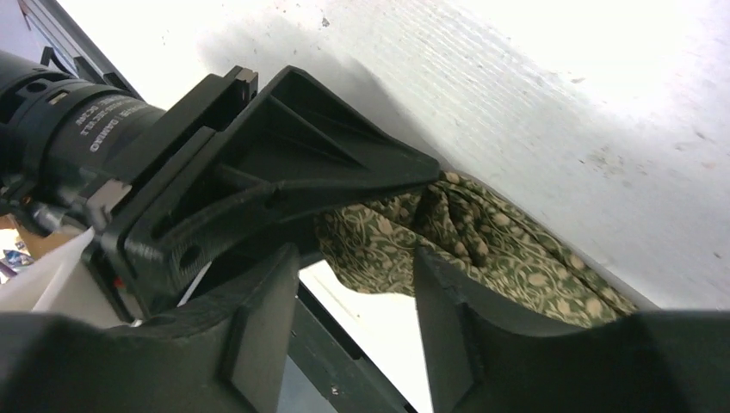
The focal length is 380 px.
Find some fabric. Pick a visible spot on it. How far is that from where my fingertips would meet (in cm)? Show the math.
Where the fingertips would meet: at (354, 252), depth ≈ 14.9 cm
Fabric: at (454, 218), depth ≈ 17.6 cm
Ahead = object depth − fingertip depth = 17.6 − 14.9 = 2.7 cm
Right of the fingertips ≈ 4.7 cm
Down from the fingertips ≈ -1.2 cm
Total distance = √(ahead² + right² + down²) = √(2.7² + 4.7² + (-1.2)²) = 5.6 cm
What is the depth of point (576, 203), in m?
0.142
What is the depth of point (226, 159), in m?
0.126
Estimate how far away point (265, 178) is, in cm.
13.5
